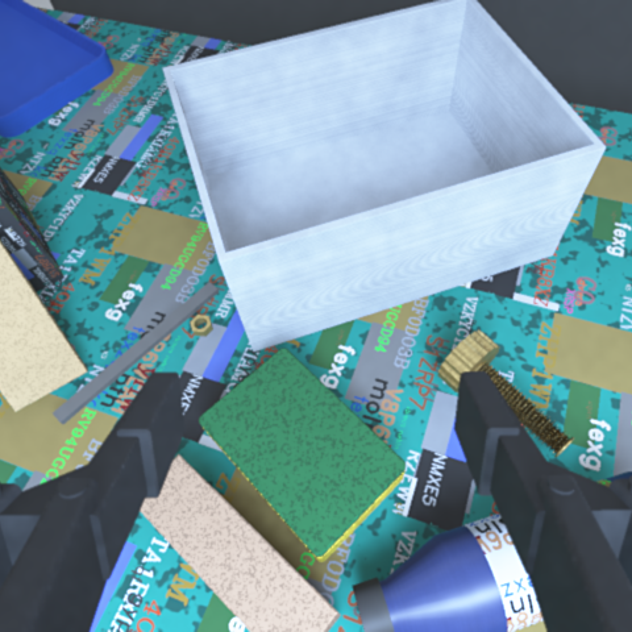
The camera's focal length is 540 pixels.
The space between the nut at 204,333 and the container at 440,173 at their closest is 2 centimeters.
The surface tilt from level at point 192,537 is 0°.
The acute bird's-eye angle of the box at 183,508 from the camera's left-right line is 42°.
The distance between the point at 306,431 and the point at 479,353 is 11 centimeters.
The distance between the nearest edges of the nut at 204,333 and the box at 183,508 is 9 centimeters.
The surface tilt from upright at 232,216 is 90°.
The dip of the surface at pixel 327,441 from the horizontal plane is 0°.
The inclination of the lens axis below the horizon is 59°.
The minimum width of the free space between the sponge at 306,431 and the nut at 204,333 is 6 centimeters.
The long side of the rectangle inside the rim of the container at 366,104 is 22 centimeters.
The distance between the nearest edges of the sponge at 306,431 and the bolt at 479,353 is 5 centimeters.
